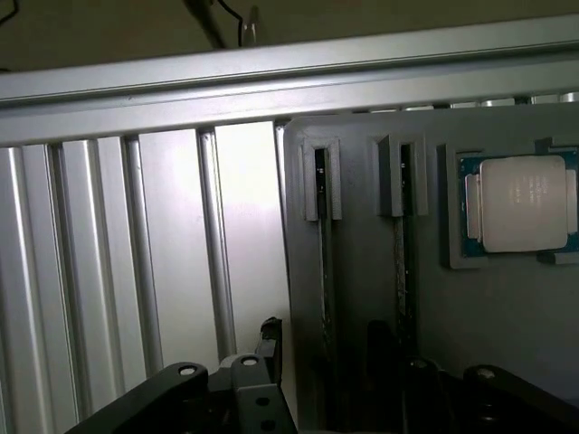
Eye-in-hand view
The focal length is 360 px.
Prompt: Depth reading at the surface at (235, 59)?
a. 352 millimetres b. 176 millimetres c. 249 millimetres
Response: b

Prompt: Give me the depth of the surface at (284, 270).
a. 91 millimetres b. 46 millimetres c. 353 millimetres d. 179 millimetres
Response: d

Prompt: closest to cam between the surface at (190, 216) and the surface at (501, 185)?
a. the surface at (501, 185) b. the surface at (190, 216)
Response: a

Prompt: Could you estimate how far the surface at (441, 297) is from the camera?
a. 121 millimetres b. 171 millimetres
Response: b

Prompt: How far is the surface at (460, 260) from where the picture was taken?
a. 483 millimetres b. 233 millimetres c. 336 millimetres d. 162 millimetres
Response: d

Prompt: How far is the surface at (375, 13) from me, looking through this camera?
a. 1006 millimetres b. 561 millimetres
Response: a

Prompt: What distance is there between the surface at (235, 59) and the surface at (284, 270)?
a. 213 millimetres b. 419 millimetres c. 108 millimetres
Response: c

